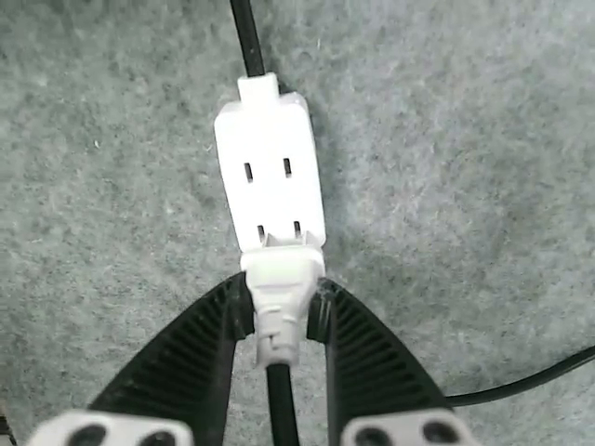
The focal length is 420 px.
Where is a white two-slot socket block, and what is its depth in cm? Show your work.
Pixel: (263, 130)
Opposite edges: (221, 170), (315, 157)
Span in pixels = sqrt((315 - 221)^2 + (170 - 157)^2) = 95 px
True span ≈ 2.9 cm
Depth = focal length * true span / span in pixels = 420 * 2.9 / 95 = 12.8 cm
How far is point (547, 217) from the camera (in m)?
0.156
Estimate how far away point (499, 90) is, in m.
0.136
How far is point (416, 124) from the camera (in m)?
0.141
